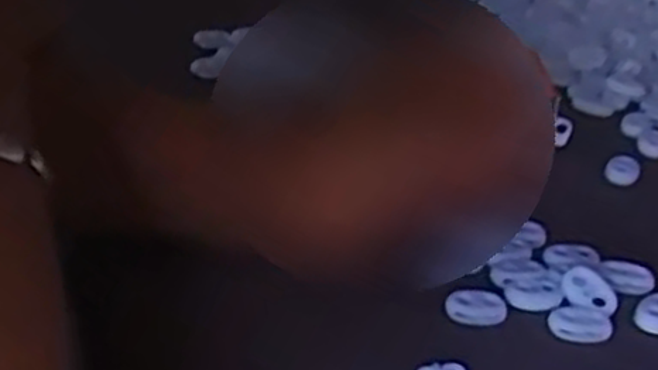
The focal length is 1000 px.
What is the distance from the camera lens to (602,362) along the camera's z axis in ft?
1.216

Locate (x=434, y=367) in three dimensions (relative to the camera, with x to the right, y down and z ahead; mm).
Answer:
(35, 62, 345)

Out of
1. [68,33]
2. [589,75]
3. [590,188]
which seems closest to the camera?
[590,188]

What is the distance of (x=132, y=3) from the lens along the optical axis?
90.0 centimetres

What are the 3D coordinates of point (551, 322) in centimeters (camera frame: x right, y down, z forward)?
(8.3, 5.1, 38.5)

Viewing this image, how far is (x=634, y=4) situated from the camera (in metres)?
0.691

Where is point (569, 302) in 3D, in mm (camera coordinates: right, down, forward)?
(91, 45, 390)

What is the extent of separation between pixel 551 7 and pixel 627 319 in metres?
0.326

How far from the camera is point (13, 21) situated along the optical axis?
1018mm

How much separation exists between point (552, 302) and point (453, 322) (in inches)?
1.65

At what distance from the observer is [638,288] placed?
1.320 ft

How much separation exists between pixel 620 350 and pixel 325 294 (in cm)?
11.0

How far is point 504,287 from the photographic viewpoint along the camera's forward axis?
0.397 metres

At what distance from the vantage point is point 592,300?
0.392 metres

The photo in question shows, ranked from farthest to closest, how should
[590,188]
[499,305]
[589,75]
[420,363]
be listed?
[589,75] → [590,188] → [499,305] → [420,363]

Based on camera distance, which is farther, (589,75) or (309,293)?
(589,75)

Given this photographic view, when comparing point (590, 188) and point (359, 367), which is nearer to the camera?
point (359, 367)

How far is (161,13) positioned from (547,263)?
552 millimetres

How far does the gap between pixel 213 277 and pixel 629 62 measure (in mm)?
337

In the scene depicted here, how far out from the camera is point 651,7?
684 millimetres

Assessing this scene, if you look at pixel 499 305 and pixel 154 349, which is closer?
pixel 154 349

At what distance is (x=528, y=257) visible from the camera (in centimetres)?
41.4

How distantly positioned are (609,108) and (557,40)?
0.086 meters
